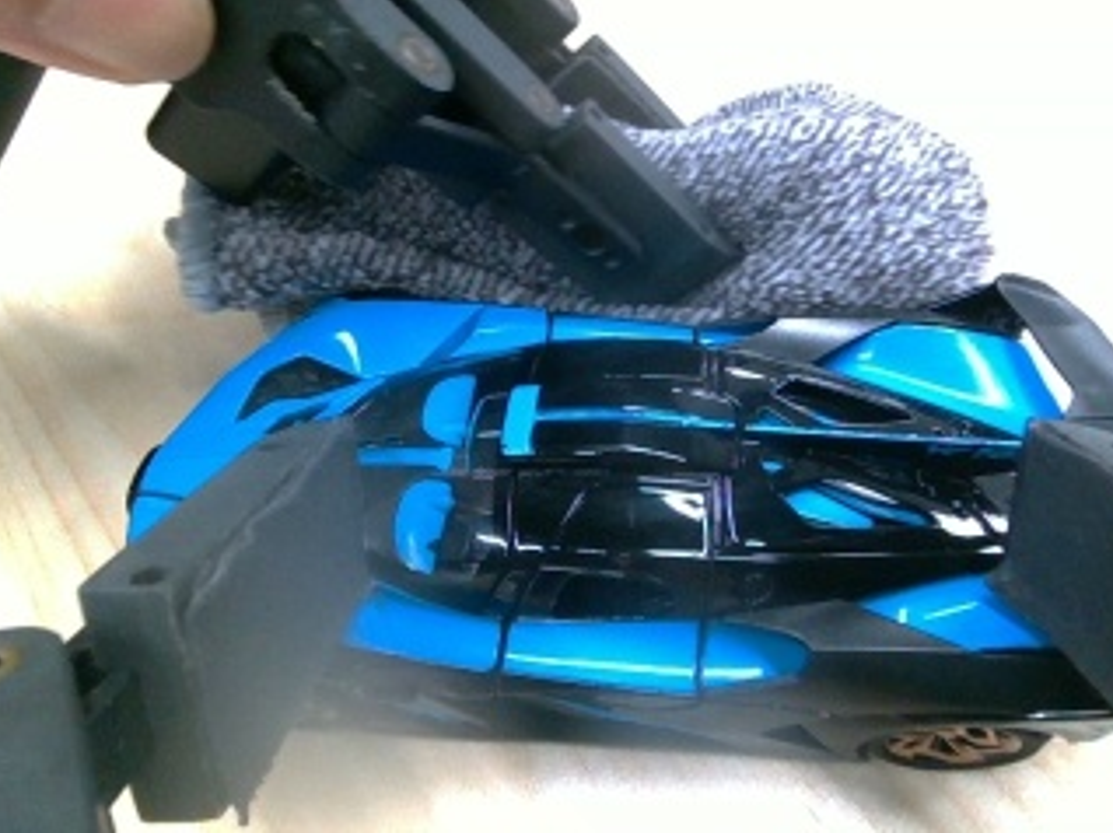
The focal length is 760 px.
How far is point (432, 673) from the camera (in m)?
0.092
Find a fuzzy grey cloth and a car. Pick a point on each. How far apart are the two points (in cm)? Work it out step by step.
Fuzzy grey cloth: at (845, 197), depth: about 12.3 cm
Car: at (684, 509), depth: about 9.5 cm
Offset across the image: about 5.5 cm
Depth offset = 12.3 - 9.5 = 2.8 cm
Straight-line distance = sqrt(offset across the image^2 + depth offset^2) = sqrt(5.5^2 + 2.8^2) = 6.2 cm
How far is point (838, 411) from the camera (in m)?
0.107
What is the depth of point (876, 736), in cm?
9.6
